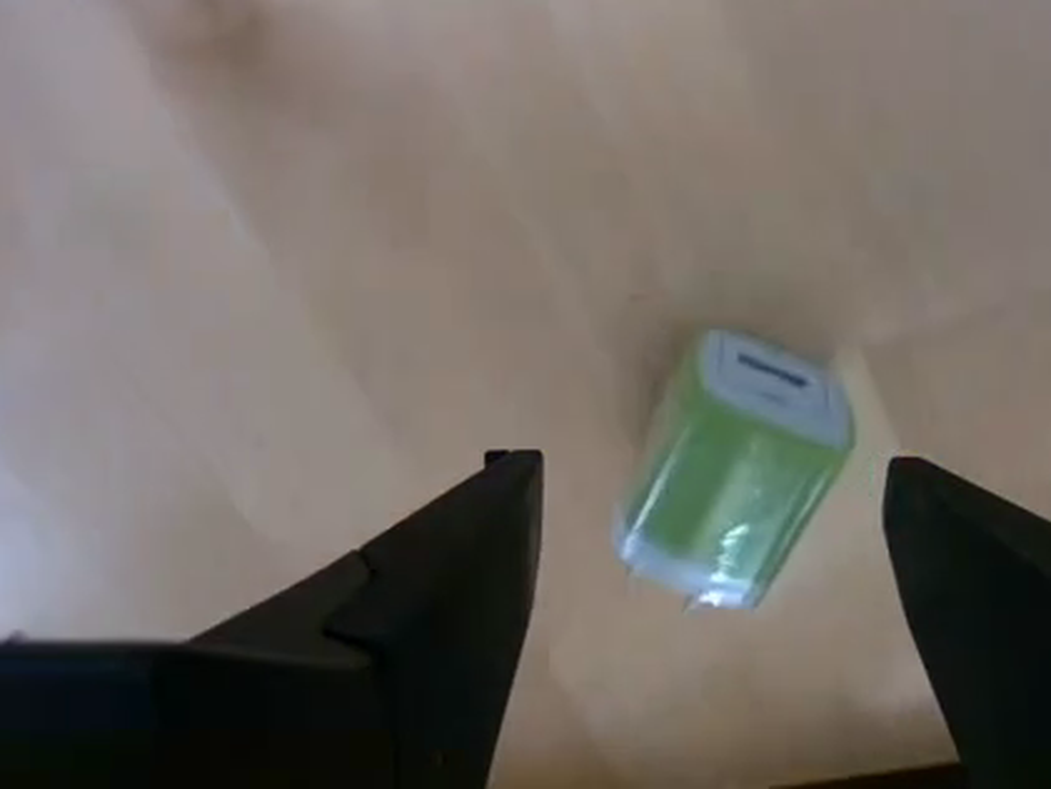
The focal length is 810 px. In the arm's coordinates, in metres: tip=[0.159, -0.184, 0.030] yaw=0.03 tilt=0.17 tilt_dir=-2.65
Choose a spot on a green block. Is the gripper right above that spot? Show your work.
Green block: pixel (735, 470)
Going straight down, the gripper lands at: (718, 437)
Gap right in the image ≈ 0.003 m
Gap up in the image ≈ -0.005 m
Image right, in the arm's axes = (cos(yaw), sin(yaw)) = (cos(0.03), sin(0.03)) = (1.000, 0.030)
Image up, in the arm's axes = (-sin(yaw), cos(yaw)) = (-0.030, 1.000)
Move = gap right × image right + gap up × image up = 0.003 × (1.000, 0.030) + (-0.005) × (-0.030, 1.000) = (0.003, -0.005) m
New position = tip + move = (0.159, -0.184) + (0.003, -0.005) = (0.162, -0.189) m
Length of the move = √(0.003² + (-0.005)²) = 0.006 m
Lined up (within 0.02 m)? 0.006 < 0.02, so yes
